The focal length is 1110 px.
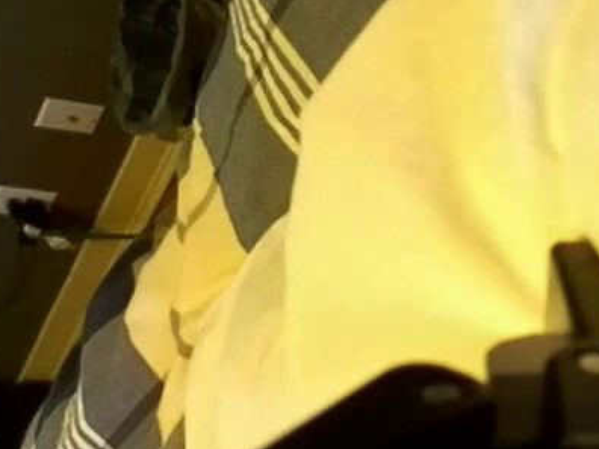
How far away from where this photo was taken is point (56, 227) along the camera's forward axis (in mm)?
2244

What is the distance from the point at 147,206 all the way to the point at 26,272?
0.303 meters

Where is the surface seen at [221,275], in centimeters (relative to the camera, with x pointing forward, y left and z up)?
(57.7, 3.9, -2.6)

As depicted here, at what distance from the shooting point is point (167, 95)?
1691mm

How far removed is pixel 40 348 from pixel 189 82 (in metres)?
1.014

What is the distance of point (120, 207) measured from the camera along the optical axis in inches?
88.50

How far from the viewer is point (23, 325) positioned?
244.0 cm

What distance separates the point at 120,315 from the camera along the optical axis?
0.729 m

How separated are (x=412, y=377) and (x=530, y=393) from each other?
0.054 feet

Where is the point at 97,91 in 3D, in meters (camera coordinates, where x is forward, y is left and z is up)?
(2.059, 0.362, 0.242)

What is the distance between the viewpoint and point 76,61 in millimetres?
1993

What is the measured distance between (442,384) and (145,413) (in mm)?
582

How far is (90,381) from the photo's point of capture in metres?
0.728

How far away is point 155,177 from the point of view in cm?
219.8

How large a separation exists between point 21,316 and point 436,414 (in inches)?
93.89

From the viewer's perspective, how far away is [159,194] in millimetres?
2212

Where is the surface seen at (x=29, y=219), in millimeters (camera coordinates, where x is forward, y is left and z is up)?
(2207, 516, 9)

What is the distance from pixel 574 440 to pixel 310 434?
27mm
